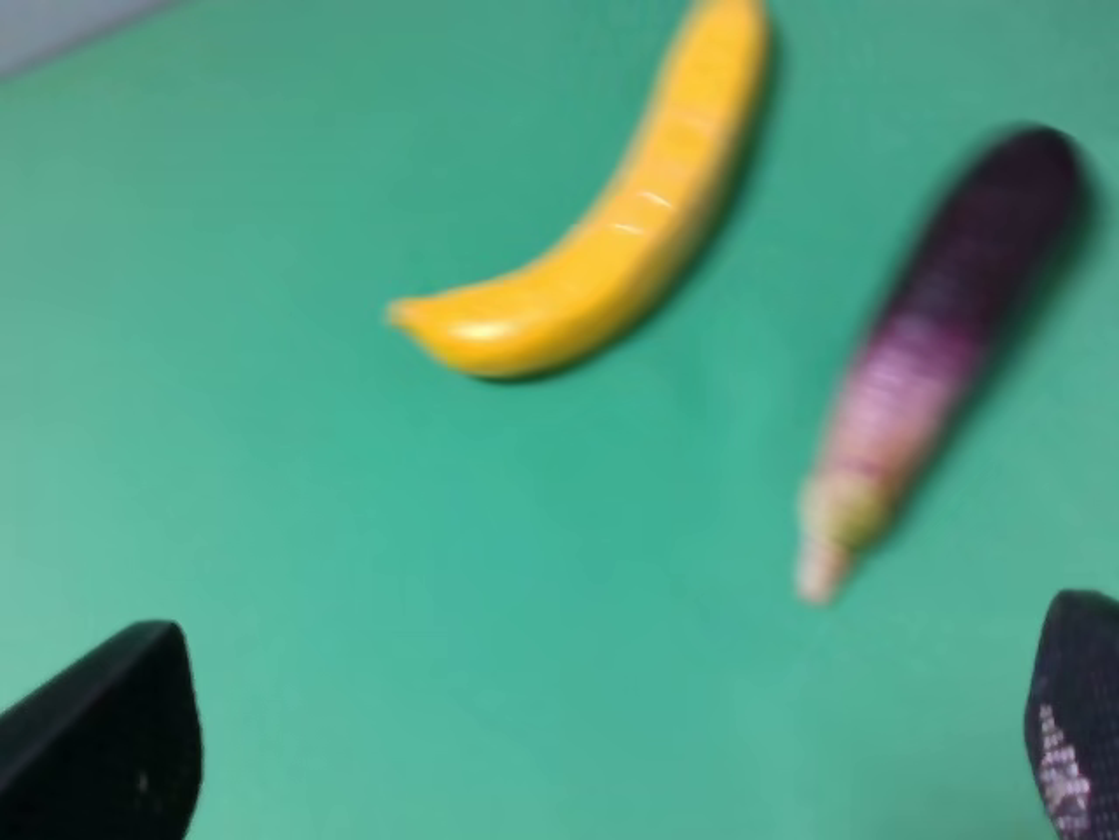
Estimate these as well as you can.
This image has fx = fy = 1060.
1. Width of the eggplant at (1000, 223) please. Measure in cm.
3.5
2. Length of the eggplant at (1000, 223) (longest side) in cm?
16.6
